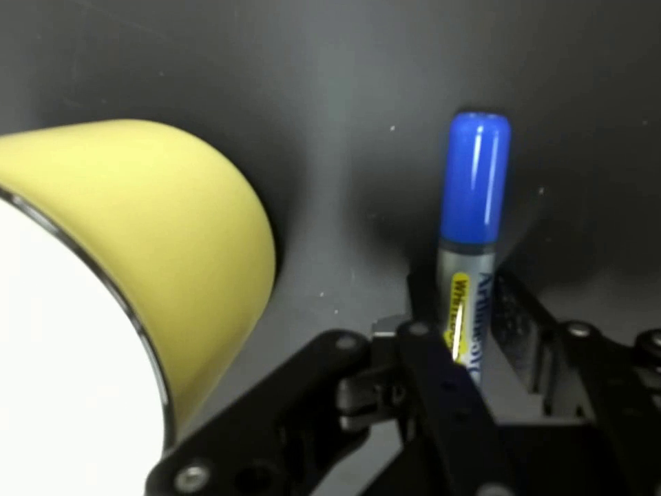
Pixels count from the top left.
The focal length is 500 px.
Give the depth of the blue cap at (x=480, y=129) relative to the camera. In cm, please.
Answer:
It's about 14.1 centimeters away.
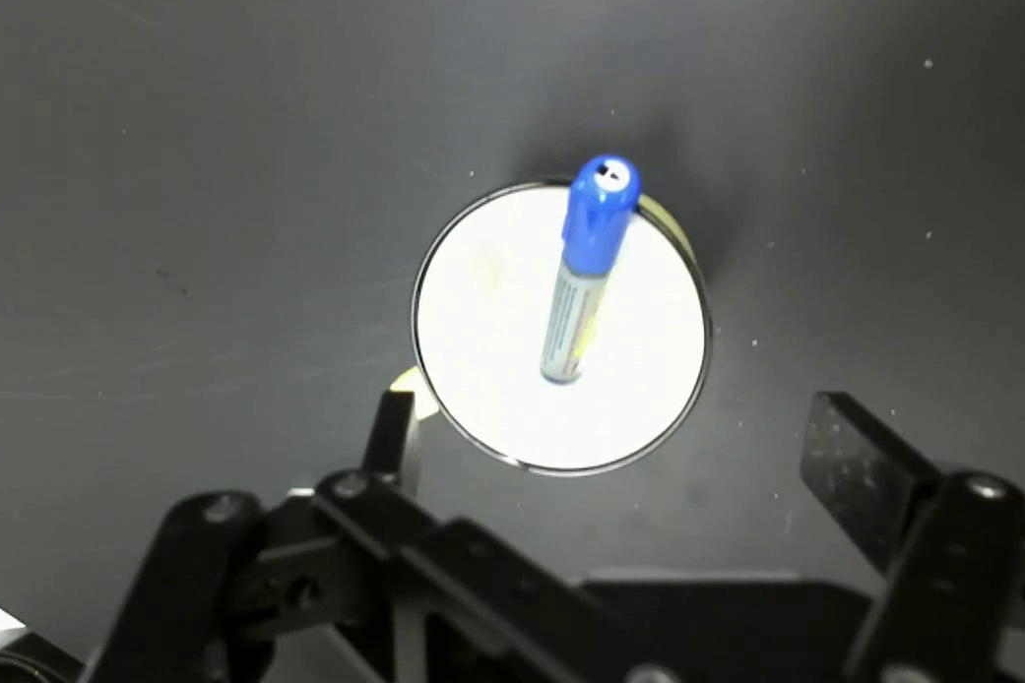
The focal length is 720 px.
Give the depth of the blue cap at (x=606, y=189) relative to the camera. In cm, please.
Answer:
It's about 18.9 centimeters away.
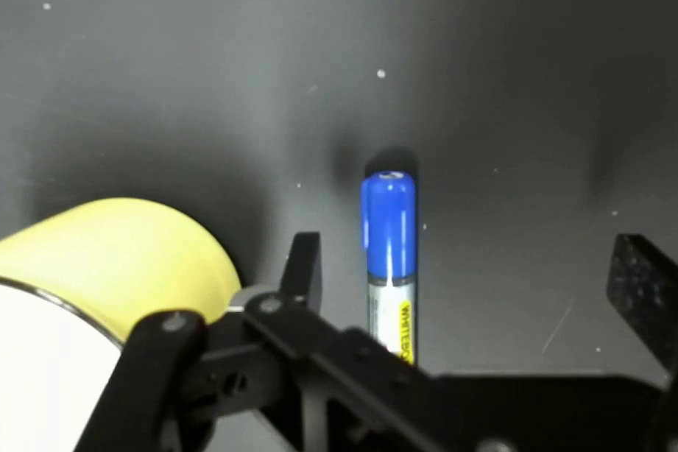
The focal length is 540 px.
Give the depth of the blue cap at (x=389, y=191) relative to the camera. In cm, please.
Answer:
It's about 18.7 centimeters away.
